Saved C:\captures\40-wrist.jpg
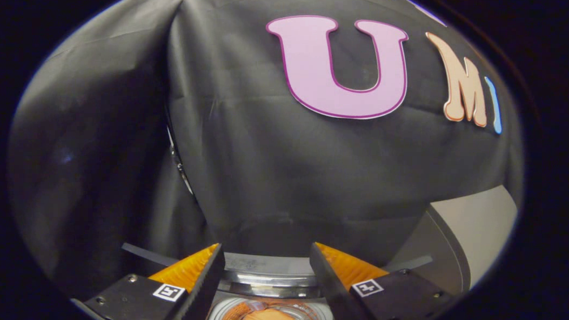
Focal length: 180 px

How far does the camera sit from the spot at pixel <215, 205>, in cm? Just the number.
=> 36.1
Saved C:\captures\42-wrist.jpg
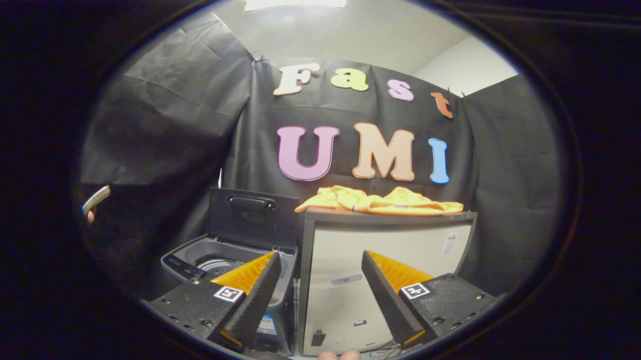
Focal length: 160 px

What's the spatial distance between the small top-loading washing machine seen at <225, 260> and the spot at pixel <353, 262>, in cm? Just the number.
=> 51.4
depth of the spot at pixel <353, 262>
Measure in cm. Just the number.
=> 24.0
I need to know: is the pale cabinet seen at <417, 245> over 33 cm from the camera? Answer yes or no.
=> no
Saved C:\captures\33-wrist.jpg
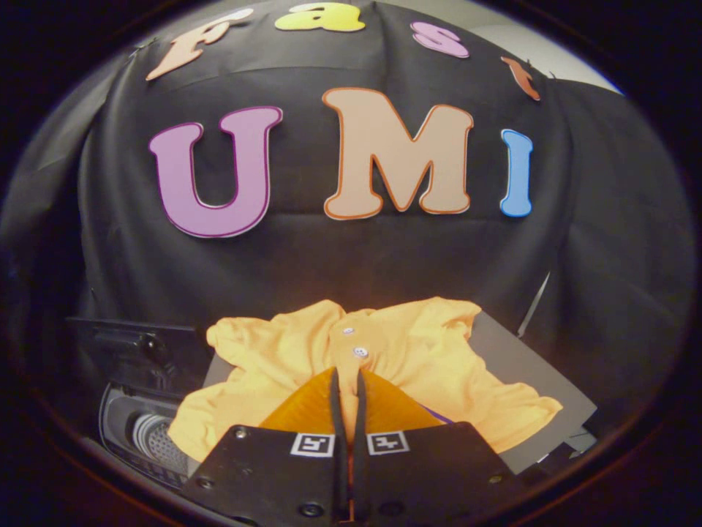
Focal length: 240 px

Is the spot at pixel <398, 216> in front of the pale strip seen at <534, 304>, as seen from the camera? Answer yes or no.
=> yes
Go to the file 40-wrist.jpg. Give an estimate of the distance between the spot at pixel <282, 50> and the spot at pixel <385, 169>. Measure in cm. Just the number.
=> 32.1
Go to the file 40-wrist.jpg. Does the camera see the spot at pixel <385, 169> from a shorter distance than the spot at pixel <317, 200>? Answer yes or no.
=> yes
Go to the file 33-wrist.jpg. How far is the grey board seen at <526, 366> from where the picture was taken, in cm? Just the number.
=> 21.4
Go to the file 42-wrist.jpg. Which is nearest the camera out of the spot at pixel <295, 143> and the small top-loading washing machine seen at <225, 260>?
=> small top-loading washing machine seen at <225, 260>
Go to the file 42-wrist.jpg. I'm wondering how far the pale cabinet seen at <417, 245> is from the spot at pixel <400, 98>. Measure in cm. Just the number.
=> 99.5
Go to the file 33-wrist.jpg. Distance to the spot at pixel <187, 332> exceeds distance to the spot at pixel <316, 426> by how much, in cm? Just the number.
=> 21.4
